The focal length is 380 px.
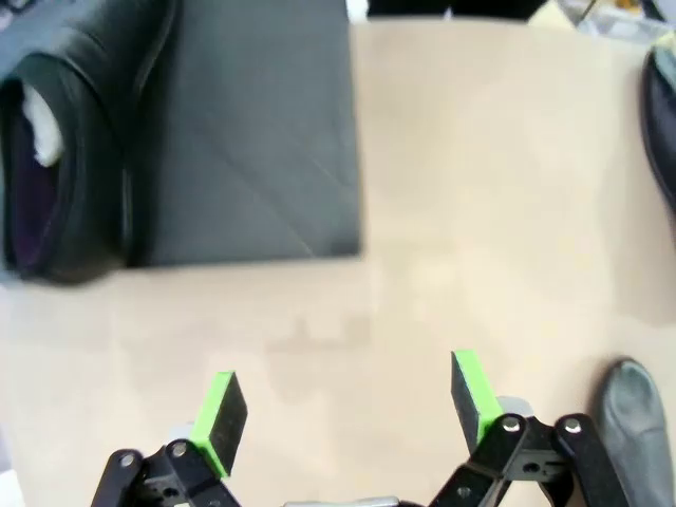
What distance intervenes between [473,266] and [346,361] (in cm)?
11.8

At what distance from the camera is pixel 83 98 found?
143mm

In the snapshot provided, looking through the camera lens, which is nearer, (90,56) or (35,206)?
(90,56)

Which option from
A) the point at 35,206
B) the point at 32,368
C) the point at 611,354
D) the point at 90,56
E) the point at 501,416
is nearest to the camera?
the point at 501,416

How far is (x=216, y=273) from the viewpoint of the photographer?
29.3cm

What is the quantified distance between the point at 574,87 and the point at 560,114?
3.8 cm

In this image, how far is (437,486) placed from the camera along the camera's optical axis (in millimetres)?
262

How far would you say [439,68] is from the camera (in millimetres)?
290

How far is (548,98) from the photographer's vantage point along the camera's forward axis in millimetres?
278

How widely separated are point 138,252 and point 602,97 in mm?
405

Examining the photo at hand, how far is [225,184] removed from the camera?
0.224 meters

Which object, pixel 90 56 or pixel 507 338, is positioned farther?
pixel 507 338

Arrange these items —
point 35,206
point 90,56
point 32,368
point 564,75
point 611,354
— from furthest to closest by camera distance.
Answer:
point 32,368, point 564,75, point 611,354, point 35,206, point 90,56

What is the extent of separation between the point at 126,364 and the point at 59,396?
0.359 ft

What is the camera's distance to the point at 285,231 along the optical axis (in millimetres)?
226

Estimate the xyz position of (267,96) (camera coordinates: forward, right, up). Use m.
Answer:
(0.213, -0.044, 0.097)

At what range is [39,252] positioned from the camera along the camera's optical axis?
0.142 metres

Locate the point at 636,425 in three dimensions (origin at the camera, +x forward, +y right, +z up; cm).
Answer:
(21.2, 22.8, -12.7)

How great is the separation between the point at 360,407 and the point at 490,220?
172mm

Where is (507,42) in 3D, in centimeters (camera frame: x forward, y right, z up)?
(28.6, 15.1, 19.7)

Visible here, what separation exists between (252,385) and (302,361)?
1.77 inches

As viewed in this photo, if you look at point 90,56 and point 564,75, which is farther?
point 564,75

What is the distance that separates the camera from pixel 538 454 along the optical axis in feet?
0.271
